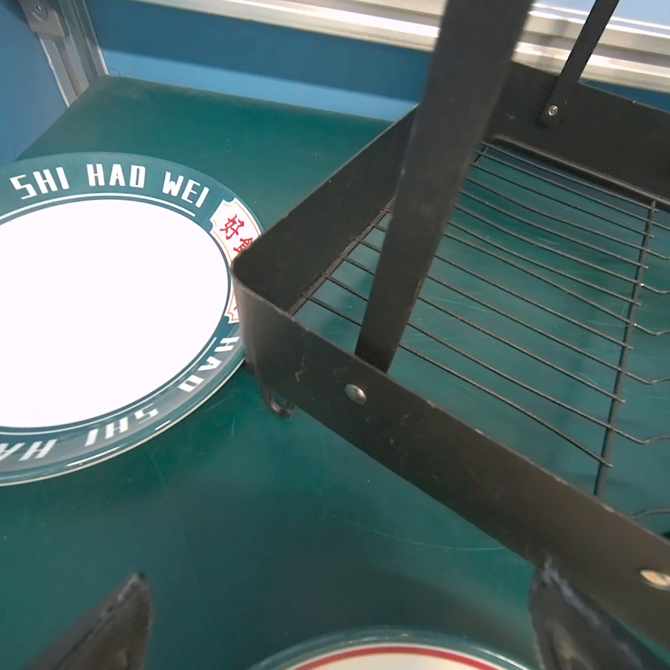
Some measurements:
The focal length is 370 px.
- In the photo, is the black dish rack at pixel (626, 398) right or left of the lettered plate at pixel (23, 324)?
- Right.
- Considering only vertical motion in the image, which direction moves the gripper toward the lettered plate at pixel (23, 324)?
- Up.
